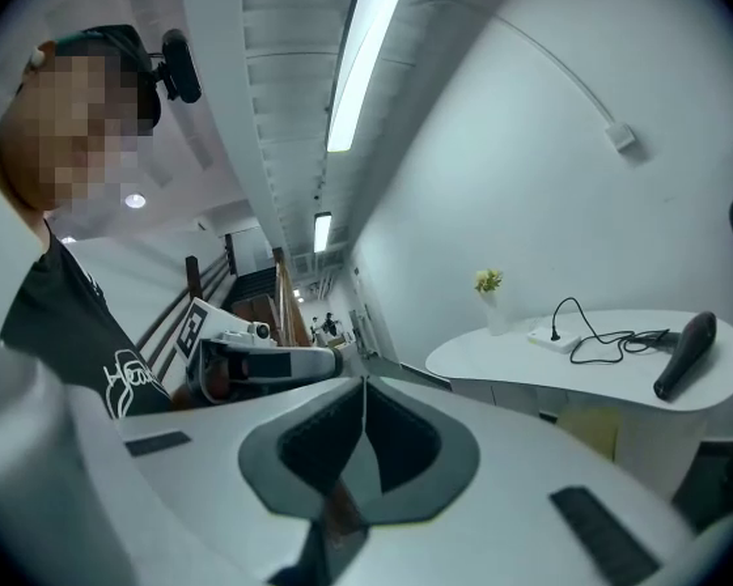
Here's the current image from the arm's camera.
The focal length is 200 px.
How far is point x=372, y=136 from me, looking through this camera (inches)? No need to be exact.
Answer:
It's roughly 62 in from the lens.
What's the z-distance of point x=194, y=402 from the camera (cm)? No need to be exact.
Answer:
Looks like 14 cm.
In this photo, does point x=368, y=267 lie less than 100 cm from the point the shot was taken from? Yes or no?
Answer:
no
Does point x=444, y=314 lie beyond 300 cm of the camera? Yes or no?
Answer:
no
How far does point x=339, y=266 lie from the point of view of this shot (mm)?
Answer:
The camera is 4398 mm from point x=339, y=266.
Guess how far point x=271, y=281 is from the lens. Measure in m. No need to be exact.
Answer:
3.96 m.
